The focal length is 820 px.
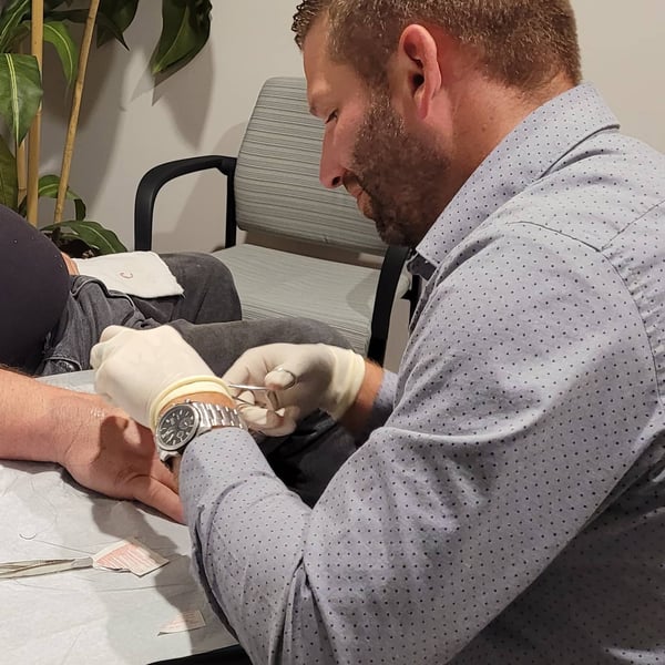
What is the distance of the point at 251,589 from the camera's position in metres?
0.66

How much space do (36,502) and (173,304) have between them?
77cm

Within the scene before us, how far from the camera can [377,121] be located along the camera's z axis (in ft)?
2.82

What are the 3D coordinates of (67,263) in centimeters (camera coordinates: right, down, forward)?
(-51, -13, 156)

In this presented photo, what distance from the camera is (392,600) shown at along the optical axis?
1.98 feet

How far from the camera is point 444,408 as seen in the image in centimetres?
61

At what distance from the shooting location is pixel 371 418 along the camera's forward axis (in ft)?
3.71

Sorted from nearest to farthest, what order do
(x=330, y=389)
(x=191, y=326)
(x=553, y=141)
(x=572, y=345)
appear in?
(x=572, y=345) → (x=553, y=141) → (x=330, y=389) → (x=191, y=326)

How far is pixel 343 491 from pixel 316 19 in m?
0.55

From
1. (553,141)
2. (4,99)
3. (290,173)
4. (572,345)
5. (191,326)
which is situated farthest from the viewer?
(290,173)

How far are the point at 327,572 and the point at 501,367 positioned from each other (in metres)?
0.20

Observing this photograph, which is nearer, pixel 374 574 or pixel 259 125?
pixel 374 574

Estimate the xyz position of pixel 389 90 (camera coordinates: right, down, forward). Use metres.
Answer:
(0.06, -0.25, 0.84)

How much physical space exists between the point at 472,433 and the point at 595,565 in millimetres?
177

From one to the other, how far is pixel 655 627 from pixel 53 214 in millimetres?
2603

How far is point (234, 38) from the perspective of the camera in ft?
8.28

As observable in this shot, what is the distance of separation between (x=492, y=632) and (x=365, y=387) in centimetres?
49

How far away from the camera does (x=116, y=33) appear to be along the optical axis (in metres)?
2.48

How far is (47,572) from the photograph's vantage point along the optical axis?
798 millimetres

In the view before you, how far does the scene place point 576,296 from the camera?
600mm

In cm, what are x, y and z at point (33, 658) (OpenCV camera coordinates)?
(-25, 28, 70)

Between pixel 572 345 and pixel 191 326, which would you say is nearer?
pixel 572 345
